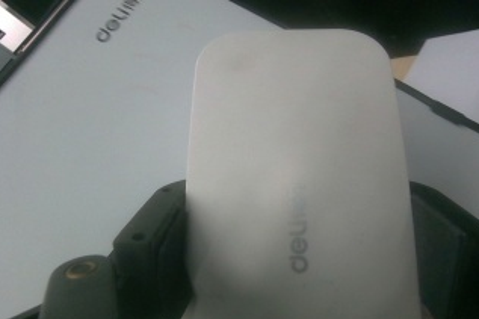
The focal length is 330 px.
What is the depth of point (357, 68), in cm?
9.3
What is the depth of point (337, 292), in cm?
8.2
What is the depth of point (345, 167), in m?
0.087
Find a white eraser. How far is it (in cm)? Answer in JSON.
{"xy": [304, 198], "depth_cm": 8.6}
